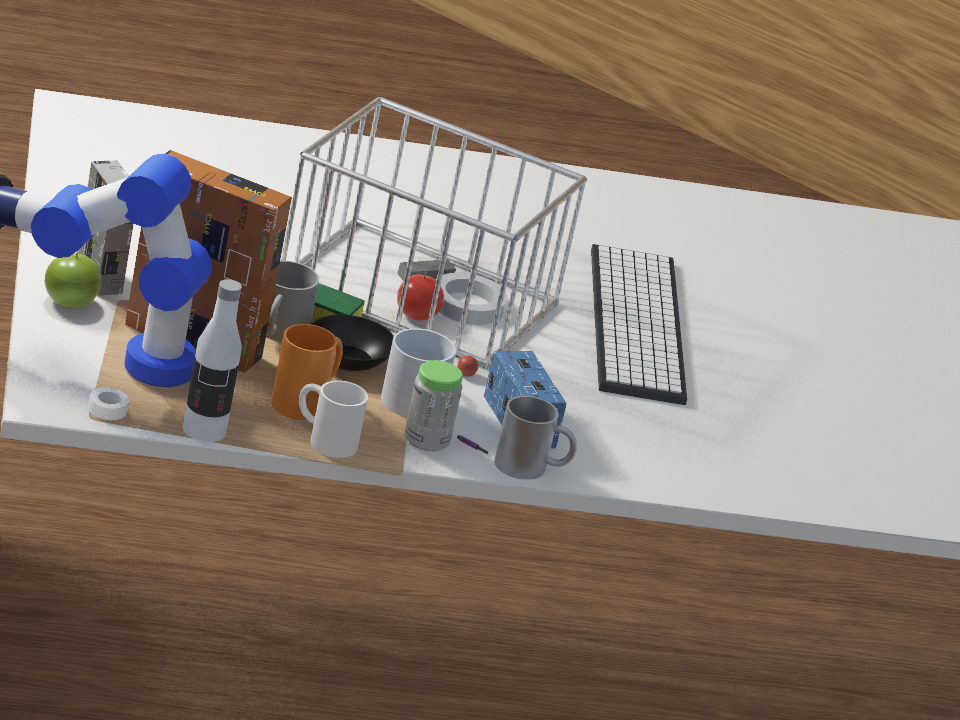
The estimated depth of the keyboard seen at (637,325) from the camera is 5.29 m.
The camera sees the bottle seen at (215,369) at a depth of 4.75 m.
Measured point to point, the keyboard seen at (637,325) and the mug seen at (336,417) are 0.67 m apart.
